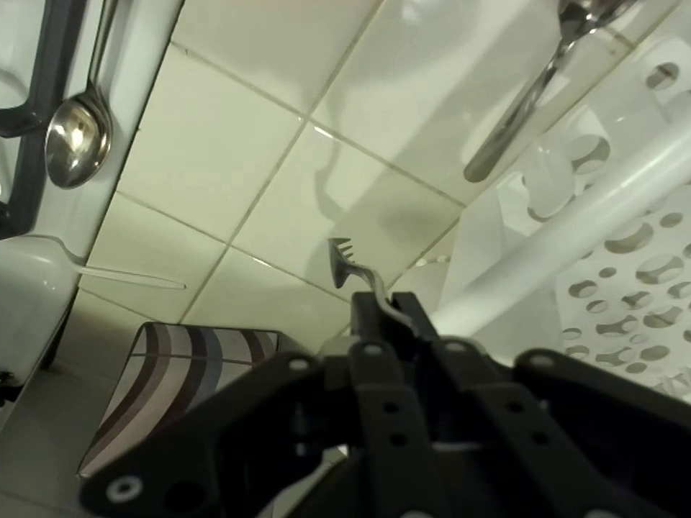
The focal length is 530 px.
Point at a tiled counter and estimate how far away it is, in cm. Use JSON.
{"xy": [210, 143], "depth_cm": 30.8}
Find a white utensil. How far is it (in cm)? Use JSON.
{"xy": [134, 278], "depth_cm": 39.1}
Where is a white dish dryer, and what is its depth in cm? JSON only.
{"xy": [591, 208], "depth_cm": 17.4}
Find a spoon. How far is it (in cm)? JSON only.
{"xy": [77, 139], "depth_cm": 30.8}
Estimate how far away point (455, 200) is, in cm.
31.4
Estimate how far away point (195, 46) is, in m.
0.270
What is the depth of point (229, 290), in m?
0.393
